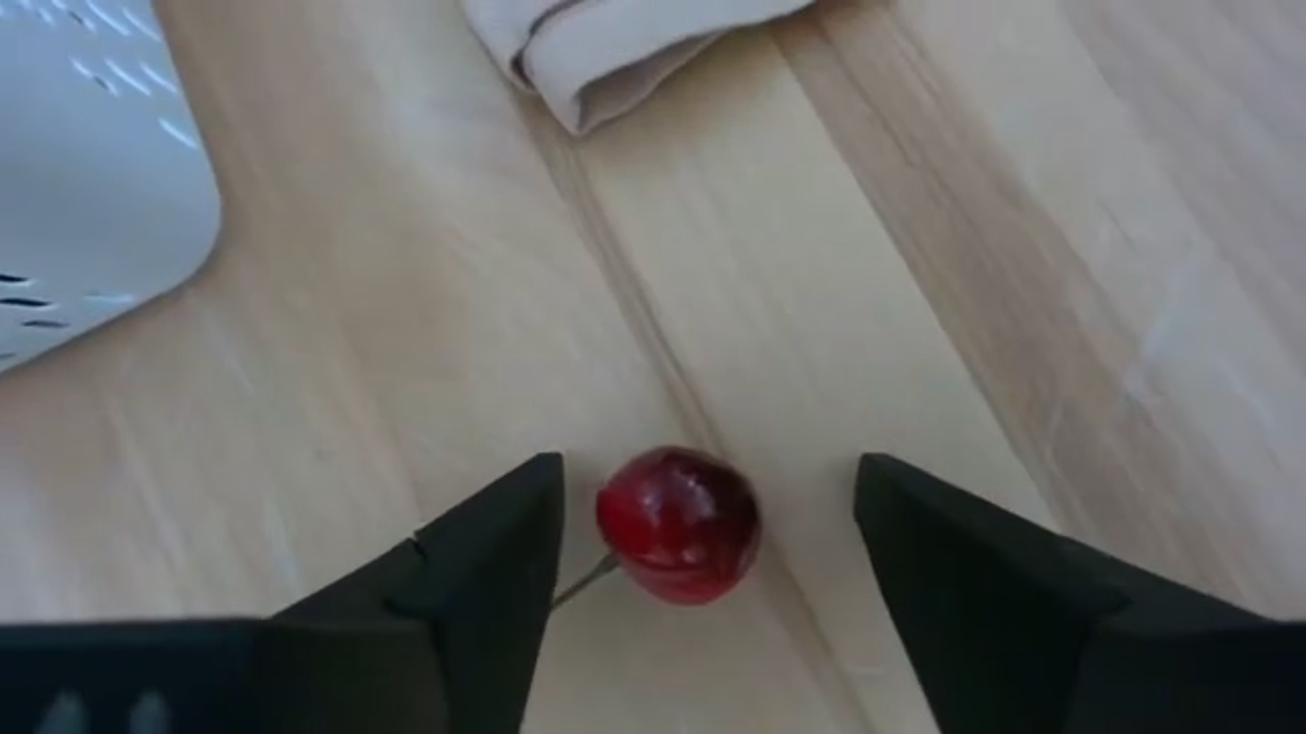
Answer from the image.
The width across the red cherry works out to 24 mm.
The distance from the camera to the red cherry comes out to 96 mm.
